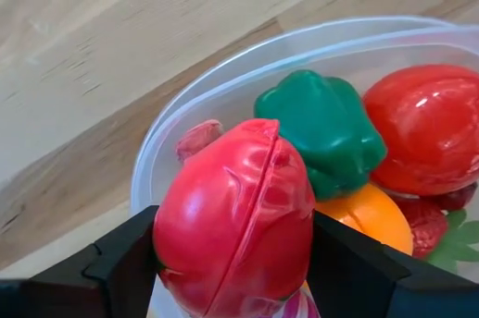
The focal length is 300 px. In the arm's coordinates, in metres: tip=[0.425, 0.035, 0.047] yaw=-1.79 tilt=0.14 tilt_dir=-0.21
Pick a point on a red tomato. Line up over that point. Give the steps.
Red tomato: at (435, 125)
Spot straight below the gripper: (233, 221)
Error right in the image ≈ 0.072 m
Error up in the image ≈ 0.034 m
Image right, in the arm's axes = (cos(yaw), sin(yaw)) = (cos(-1.79), sin(-1.79)) = (-0.217, -0.976)
Image up, in the arm's axes = (-sin(yaw), cos(yaw)) = (0.976, -0.217)
Move = error right · image right + error up · image up = 0.072 · (-0.217, -0.976) + 0.034 · (0.976, -0.217) = (0.018, -0.078) m
Target = tip + move = (0.425, 0.035) + (0.018, -0.078) = (0.443, -0.043) m
Distance to move = √(0.018² + (-0.078)²) = 0.080 m
Lined up before moving (within 0.02 m)? 0.080 ≥ 0.02, so no
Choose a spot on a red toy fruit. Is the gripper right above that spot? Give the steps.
Red toy fruit: at (237, 222)
Spot straight below the gripper: (233, 221)
Error right in the image ≈ -0.002 m
Error up in the image ≈ 0.013 m
Image right, in the arm's axes = (cos(yaw), sin(yaw)) = (cos(-1.79), sin(-1.79)) = (-0.217, -0.976)
Image up, in the arm's axes = (-sin(yaw), cos(yaw)) = (0.976, -0.217)
Move = error right · image right + error up · image up = -0.002 · (-0.217, -0.976) + 0.013 · (0.976, -0.217) = (0.013, -0.001) m
Target = tip + move = (0.425, 0.035) + (0.013, -0.001) = (0.438, 0.034) m
Distance to move = √(0.013² + (-0.001)²) = 0.013 m
Lined up (within 0.02 m)? 0.013 < 0.02, so yes
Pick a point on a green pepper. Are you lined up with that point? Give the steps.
Green pepper: at (325, 129)
Spot straight below the gripper: (233, 221)
Error right in the image ≈ 0.032 m
Error up in the image ≈ 0.033 m
Image right, in the arm's axes = (cos(yaw), sin(yaw)) = (cos(-1.79), sin(-1.79)) = (-0.217, -0.976)
Image up, in the arm's axes = (-sin(yaw), cos(yaw)) = (0.976, -0.217)
Move = error right · image right + error up · image up = 0.032 · (-0.217, -0.976) + 0.033 · (0.976, -0.217) = (0.025, -0.038) m
Target = tip + move = (0.425, 0.035) + (0.025, -0.038) = (0.450, -0.003) m
Distance to move = √(0.025² + (-0.038)²) = 0.045 m
Lined up (within 0.02 m)? 0.045 ≥ 0.02, so no
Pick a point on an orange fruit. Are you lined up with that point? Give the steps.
Orange fruit: at (367, 217)
Spot straight below the gripper: (233, 221)
Error right in the image ≈ 0.050 m
Error up in the image ≈ 0.000 m
Image right, in the arm's axes = (cos(yaw), sin(yaw)) = (cos(-1.79), sin(-1.79)) = (-0.217, -0.976)
Image up, in the arm's axes = (-sin(yaw), cos(yaw)) = (0.976, -0.217)
Move = error right · image right + error up · image up = 0.050 · (-0.217, -0.976) + 0.000 · (0.976, -0.217) = (-0.011, -0.049) m
Target = tip + move = (0.425, 0.035) + (-0.011, -0.049) = (0.414, -0.014) m
Distance to move = √((-0.011)² + (-0.049)²) = 0.050 m
Lined up (within 0.02 m)? 0.050 ≥ 0.02, so no
